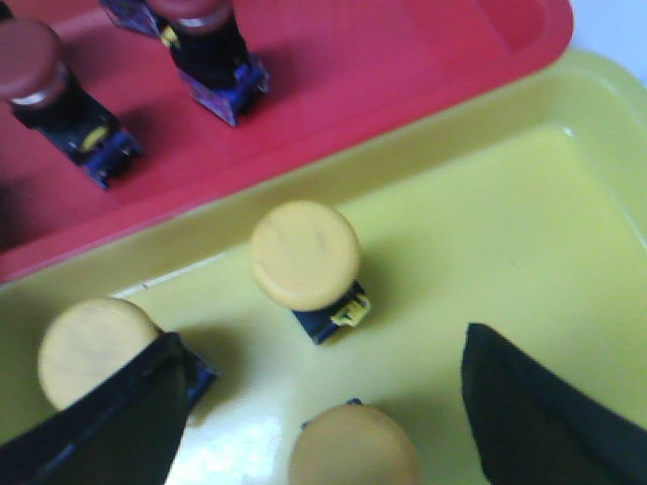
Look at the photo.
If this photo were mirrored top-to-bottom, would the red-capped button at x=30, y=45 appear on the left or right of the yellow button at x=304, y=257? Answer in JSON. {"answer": "left"}
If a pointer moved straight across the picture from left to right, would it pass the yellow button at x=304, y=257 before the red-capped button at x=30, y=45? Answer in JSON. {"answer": "no"}
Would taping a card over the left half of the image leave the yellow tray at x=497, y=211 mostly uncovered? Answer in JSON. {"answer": "yes"}
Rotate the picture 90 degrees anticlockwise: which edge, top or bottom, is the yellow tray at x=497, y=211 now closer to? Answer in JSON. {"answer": "top"}
